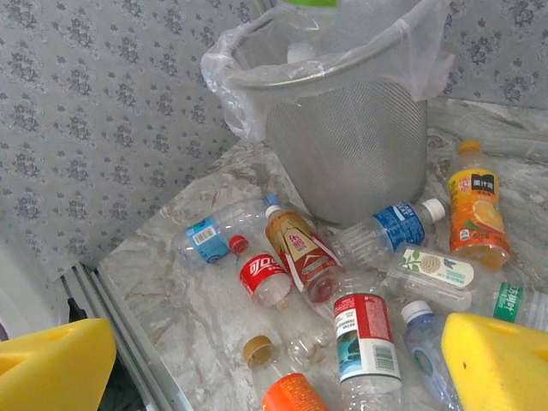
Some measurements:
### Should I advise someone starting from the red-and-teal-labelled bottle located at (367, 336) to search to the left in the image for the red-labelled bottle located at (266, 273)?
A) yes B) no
A

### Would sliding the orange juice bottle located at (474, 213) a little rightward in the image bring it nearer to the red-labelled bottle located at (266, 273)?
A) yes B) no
B

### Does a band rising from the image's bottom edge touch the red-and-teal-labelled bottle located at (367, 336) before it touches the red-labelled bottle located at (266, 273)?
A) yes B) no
A

